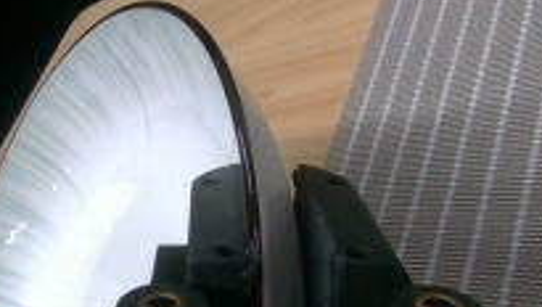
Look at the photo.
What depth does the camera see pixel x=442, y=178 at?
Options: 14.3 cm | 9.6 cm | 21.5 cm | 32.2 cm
21.5 cm

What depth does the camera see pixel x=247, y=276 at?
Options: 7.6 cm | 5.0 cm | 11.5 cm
7.6 cm

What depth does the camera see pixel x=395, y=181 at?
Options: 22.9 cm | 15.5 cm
22.9 cm

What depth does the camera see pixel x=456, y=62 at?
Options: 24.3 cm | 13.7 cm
24.3 cm

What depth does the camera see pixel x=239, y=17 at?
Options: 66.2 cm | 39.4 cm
39.4 cm

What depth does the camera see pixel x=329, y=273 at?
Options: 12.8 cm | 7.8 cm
7.8 cm

